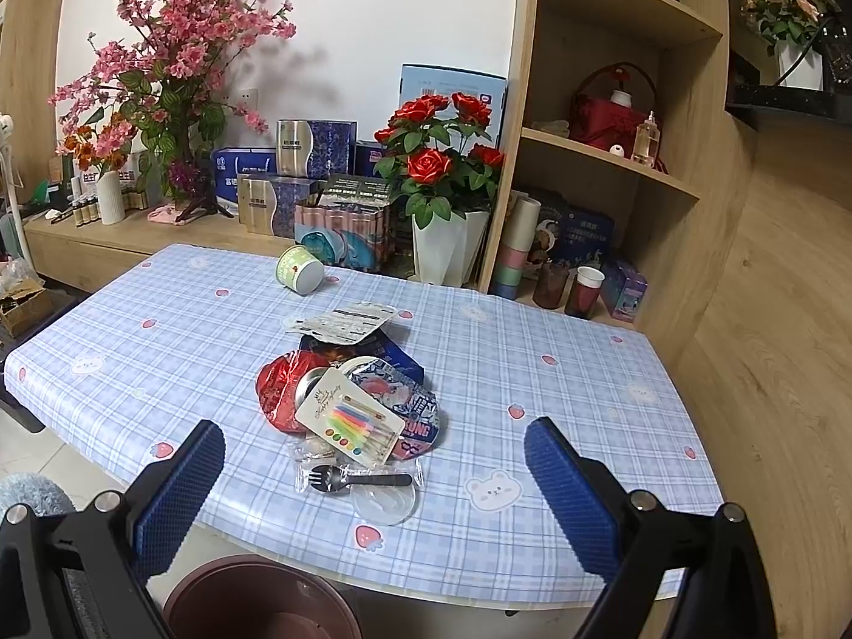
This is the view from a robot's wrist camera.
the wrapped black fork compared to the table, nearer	The wrapped black fork.
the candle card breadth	6.8 centimeters.
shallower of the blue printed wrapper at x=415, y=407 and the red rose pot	The blue printed wrapper.
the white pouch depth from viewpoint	55.2 centimeters.
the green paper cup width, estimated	9.2 centimeters.
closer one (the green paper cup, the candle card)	The candle card.
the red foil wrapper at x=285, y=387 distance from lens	43.0 centimeters.
